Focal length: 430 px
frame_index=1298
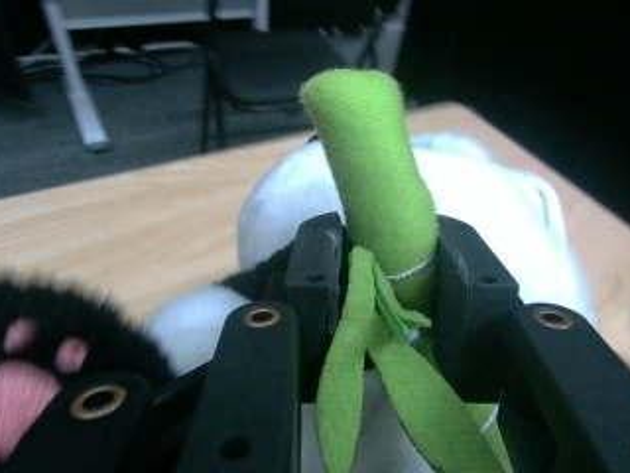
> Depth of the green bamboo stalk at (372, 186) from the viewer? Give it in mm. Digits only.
88
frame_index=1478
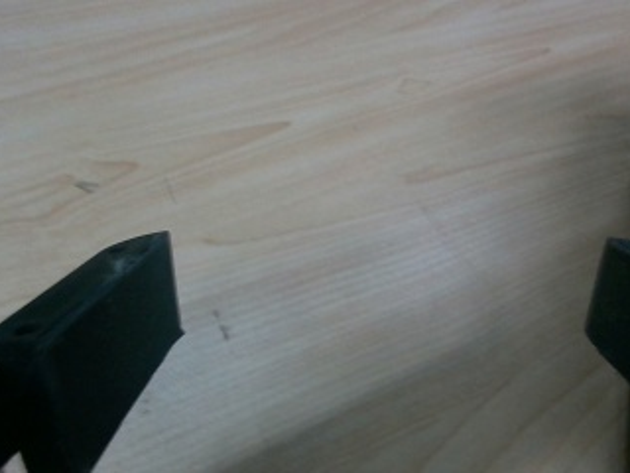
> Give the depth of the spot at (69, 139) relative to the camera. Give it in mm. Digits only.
199
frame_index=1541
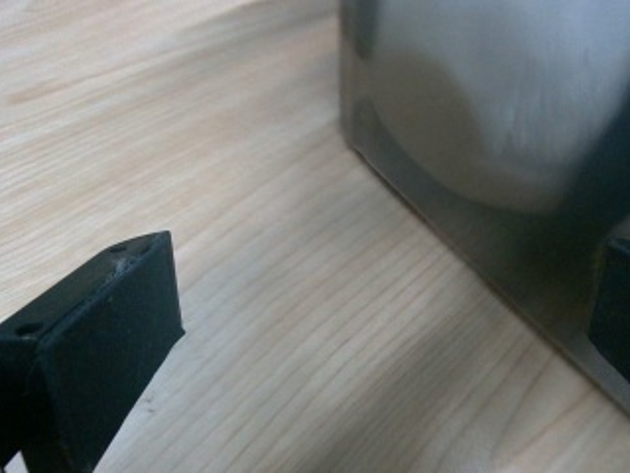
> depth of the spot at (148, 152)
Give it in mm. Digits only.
178
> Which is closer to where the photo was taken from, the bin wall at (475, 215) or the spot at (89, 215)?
bin wall at (475, 215)
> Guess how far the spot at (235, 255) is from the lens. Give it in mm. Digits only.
157
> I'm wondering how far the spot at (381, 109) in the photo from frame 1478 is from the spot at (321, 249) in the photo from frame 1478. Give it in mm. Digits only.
91
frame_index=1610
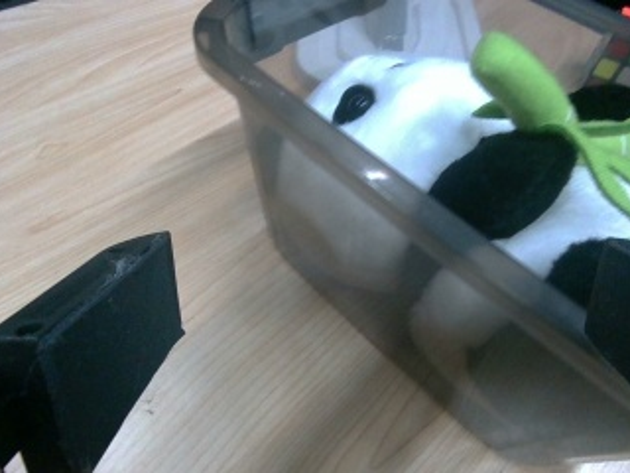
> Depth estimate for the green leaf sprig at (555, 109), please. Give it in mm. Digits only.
144
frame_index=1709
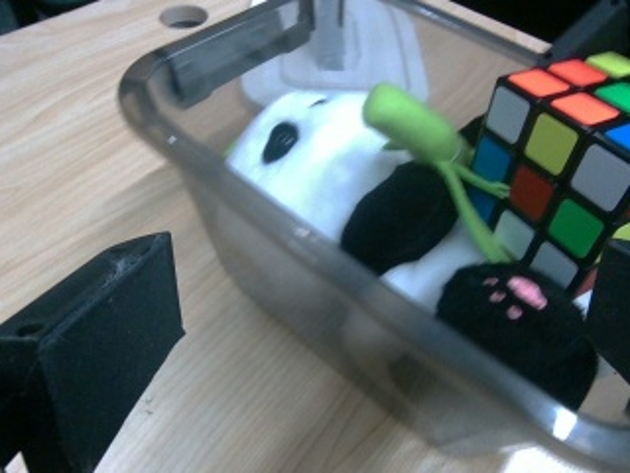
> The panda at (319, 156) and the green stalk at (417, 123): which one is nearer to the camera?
green stalk
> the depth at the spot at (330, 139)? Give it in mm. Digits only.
198
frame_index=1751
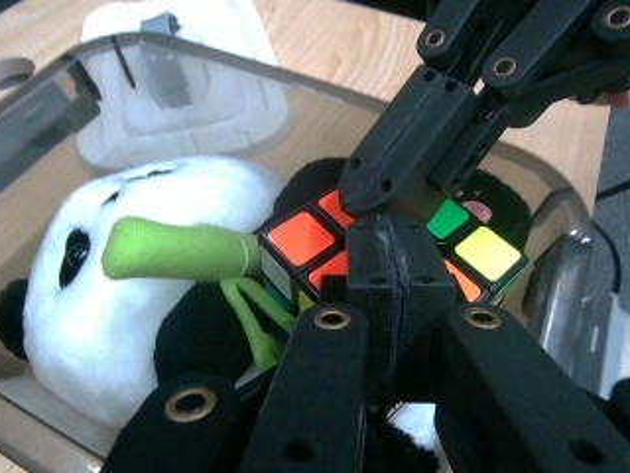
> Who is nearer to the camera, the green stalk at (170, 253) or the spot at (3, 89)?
green stalk at (170, 253)
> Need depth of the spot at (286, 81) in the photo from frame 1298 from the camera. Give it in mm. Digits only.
1042
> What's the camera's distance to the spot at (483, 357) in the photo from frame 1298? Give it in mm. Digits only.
79
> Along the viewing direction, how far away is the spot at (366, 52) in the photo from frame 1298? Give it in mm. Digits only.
1166
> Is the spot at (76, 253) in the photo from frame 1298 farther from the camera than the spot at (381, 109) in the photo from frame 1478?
yes
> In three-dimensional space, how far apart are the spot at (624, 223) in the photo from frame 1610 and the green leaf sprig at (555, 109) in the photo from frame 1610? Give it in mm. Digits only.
46
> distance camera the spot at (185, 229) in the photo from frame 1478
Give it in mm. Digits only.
174
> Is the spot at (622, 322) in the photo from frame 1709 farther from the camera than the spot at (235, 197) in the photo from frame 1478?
no
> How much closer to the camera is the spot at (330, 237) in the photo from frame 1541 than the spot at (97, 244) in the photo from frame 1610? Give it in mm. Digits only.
95
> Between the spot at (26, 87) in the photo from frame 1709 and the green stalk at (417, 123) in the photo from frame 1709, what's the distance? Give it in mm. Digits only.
373
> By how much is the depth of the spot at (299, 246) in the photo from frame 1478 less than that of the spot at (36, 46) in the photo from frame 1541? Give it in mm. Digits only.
35
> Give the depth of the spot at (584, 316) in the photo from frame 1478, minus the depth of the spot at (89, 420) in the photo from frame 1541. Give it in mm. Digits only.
90
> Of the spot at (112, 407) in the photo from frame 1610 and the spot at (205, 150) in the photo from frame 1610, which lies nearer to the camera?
spot at (112, 407) in the photo from frame 1610
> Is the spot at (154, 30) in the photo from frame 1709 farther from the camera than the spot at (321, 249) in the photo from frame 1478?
yes
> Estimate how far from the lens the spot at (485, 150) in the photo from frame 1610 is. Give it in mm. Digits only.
153
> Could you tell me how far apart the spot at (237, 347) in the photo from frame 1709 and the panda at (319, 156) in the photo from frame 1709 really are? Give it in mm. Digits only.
122
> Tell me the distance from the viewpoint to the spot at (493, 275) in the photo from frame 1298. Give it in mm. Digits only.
78
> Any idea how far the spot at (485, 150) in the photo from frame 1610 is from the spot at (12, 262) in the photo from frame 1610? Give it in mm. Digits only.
253
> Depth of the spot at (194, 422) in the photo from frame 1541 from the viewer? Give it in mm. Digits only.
129
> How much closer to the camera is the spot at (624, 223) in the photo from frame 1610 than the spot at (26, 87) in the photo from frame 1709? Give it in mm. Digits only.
256
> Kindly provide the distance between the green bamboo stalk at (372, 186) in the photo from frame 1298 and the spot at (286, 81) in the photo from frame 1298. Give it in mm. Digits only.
1024
